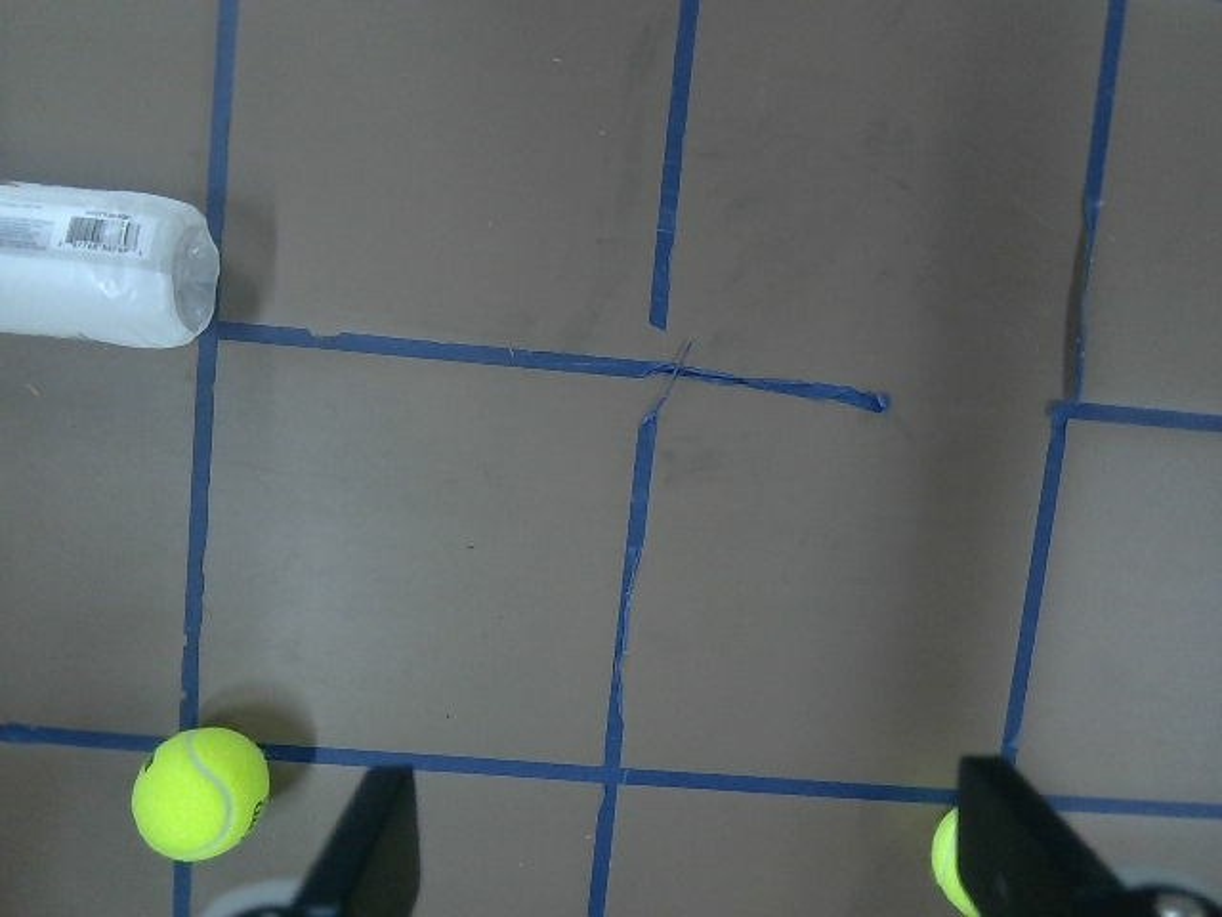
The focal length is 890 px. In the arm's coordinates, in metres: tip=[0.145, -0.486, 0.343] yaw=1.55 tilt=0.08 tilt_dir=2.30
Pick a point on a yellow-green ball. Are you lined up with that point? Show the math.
Yellow-green ball: pixel (201, 788)
Where the gripper would land: (606, 533)
Gap right in the image ~ -0.212 m
Gap up in the image ~ -0.119 m
Image right, in the arm's axes = (cos(yaw), sin(yaw)) = (cos(1.55), sin(1.55)) = (0.021, 1.000)
Image up, in the arm's axes = (-sin(yaw), cos(yaw)) = (-1.000, 0.021)
Move = gap right * image right + gap up * image up = -0.212 * (0.021, 1.000) + (-0.119) * (-1.000, 0.021) = (0.115, -0.214) m
Goal = tip + move = (0.145, -0.486) + (0.115, -0.214) = (0.260, -0.700) m
Distance to move = sqrt(0.115**2 + (-0.214)**2) = 0.243 m
Lined up (within 0.02 m)? 0.243 >= 0.02, so no
